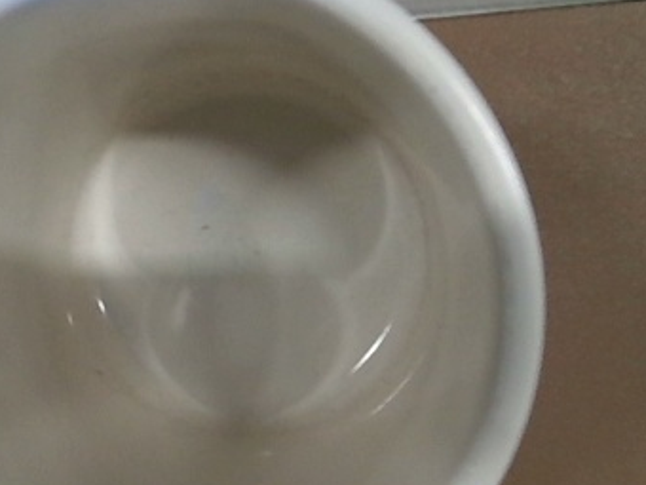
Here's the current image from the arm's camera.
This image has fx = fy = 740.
Query: Any mug in view?
Result: yes
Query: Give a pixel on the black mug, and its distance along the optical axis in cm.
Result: I don't see the black mug anywhere in the frame.
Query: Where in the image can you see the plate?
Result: I'd need a view that shows the plate, and this one doesn't.
